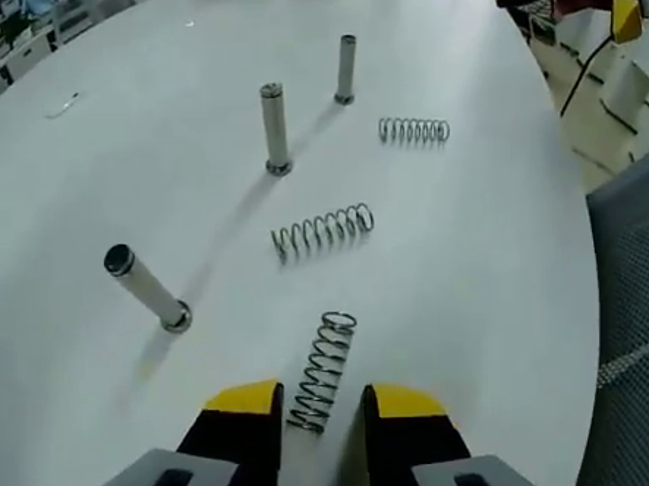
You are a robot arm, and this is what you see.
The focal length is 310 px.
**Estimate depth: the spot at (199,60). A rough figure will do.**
about 30 centimeters

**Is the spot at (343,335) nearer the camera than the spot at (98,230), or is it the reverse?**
the spot at (343,335)

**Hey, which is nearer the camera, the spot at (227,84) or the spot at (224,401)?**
the spot at (224,401)

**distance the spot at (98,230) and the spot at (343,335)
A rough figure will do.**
about 17 centimeters

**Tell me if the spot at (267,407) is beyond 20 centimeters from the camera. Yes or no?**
no

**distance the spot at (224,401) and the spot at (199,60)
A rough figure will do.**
about 36 centimeters

